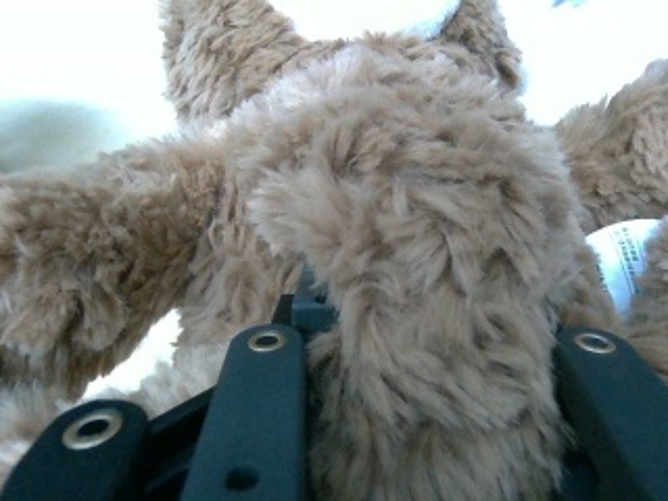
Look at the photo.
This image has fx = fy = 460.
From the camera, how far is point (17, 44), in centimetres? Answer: ~42.3 centimetres
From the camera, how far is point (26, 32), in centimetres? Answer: ~43.4 centimetres
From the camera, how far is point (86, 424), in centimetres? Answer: ~5.9 centimetres
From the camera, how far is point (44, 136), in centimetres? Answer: ~33.3 centimetres
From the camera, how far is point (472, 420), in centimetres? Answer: ~6.1 centimetres
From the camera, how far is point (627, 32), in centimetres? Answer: ~26.5 centimetres
